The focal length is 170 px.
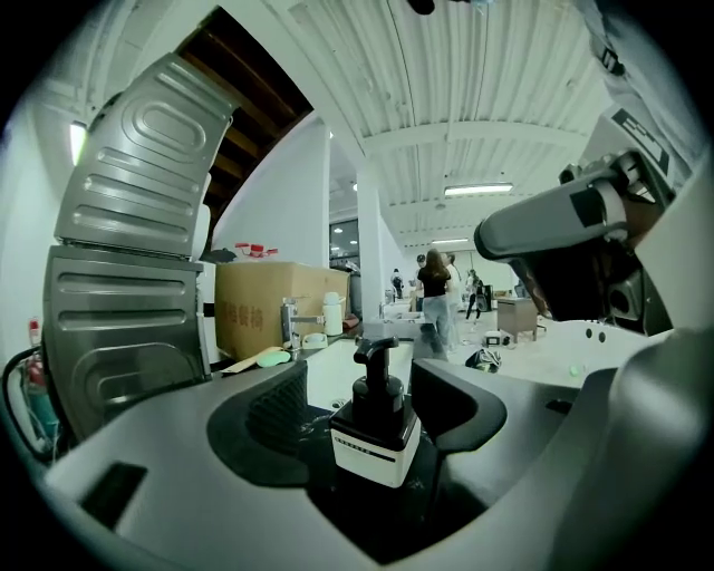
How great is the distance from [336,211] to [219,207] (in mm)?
5004

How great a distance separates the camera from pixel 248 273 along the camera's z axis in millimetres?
639

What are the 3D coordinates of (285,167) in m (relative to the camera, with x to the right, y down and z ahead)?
(-0.700, -1.139, 1.346)

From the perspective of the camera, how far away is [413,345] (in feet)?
1.696

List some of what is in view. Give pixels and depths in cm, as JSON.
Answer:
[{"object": "brown cardboard box", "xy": [275, 306], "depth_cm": 58.8}]

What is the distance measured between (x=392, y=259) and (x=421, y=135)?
3.116 m

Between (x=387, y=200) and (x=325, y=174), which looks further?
(x=387, y=200)

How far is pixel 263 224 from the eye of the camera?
138.3cm

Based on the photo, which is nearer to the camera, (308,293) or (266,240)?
(308,293)

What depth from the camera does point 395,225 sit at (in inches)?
167.31

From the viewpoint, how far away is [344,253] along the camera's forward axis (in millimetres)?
5993

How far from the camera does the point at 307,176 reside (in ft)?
4.086

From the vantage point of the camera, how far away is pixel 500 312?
285.5cm

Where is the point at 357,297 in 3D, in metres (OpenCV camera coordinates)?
(-0.008, 0.134, 2.064)

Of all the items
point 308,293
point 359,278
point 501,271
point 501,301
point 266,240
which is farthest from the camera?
point 501,271

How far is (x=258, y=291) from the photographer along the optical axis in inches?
24.28

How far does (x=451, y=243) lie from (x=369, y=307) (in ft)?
13.410

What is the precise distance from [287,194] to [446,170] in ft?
7.889
